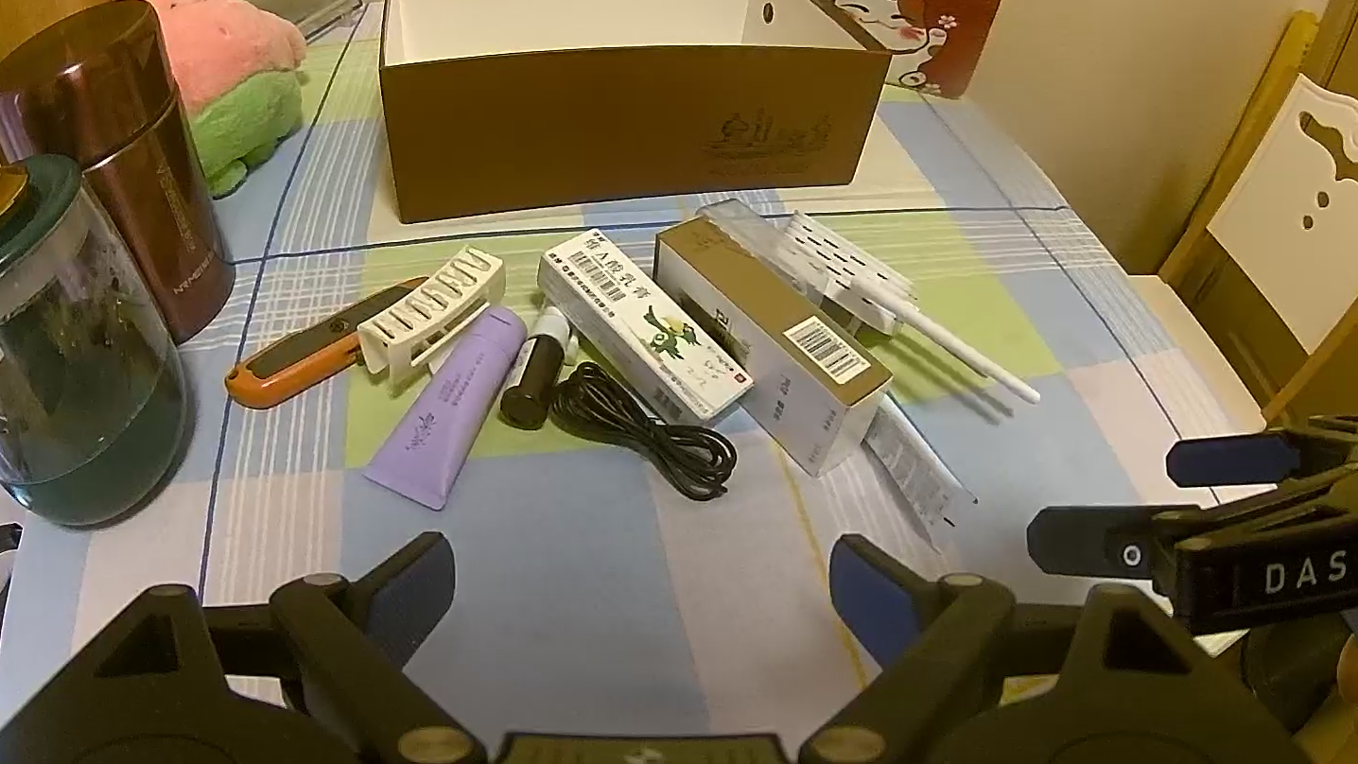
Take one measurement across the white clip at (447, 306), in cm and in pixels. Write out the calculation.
Actual span: about 9.1 cm
Endpoints: (366, 366), (504, 265)
Span in pixels = sqrt((504 - 366)^2 + (366 - 265)^2) = 171 px
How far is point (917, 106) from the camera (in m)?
0.642
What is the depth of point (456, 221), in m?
0.460
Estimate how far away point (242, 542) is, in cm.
29.3
